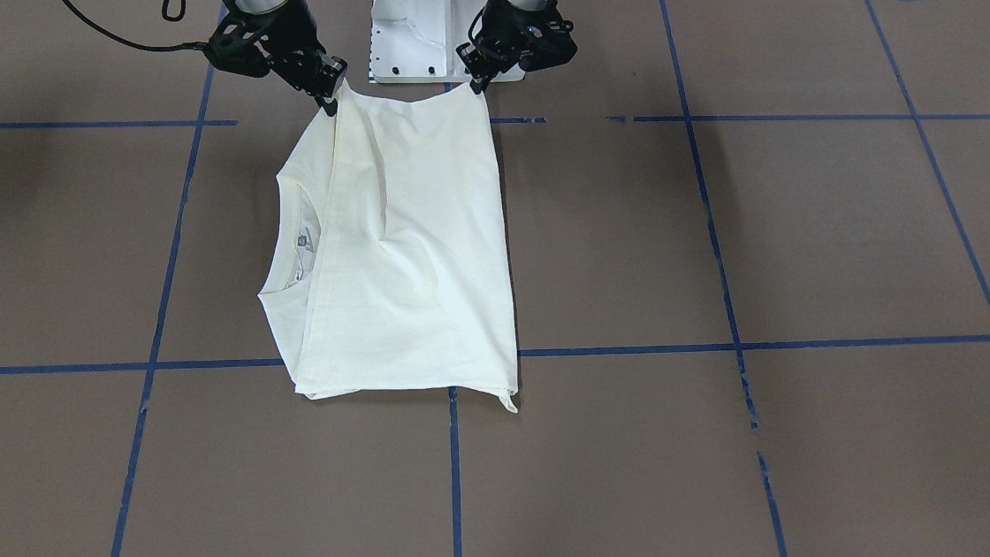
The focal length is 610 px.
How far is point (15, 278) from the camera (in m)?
0.848
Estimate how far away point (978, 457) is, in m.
0.811
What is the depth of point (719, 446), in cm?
80.3
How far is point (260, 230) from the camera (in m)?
0.899
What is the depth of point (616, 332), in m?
0.858
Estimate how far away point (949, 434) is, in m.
0.818
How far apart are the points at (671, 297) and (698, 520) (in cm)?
30.0
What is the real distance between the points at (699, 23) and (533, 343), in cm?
70.3
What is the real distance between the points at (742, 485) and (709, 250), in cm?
33.7
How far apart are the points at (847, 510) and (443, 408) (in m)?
0.532
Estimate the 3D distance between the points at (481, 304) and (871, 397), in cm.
55.2
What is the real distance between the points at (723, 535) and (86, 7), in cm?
130.4
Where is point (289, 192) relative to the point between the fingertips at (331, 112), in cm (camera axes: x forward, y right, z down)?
-1.0, -5.8, 11.7
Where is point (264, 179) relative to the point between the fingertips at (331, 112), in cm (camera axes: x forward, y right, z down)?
4.8, -11.5, 9.0
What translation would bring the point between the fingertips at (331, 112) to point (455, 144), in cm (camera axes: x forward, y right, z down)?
7.8, 17.4, 2.9
